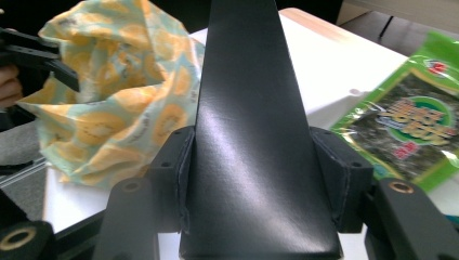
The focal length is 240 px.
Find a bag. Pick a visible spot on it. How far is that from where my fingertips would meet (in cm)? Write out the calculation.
Where the fingertips would meet: pixel (247, 143), depth ≈ 11.2 cm
Bag: pixel (118, 98), depth ≈ 23.1 cm
Ahead = object depth - fingertip depth = 23.1 - 11.2 = 11.9 cm
Right of the fingertips ≈ -11.8 cm
Down from the fingertips ≈ -3.8 cm
Straight-line distance = √(ahead² + right² + down²) = √(11.9² + (-11.8)² + (-3.8)²) = 17.2 cm
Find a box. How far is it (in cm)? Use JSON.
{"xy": [244, 108], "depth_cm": 11.1}
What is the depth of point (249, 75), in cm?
13.6
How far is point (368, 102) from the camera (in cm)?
26.0
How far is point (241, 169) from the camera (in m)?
0.086
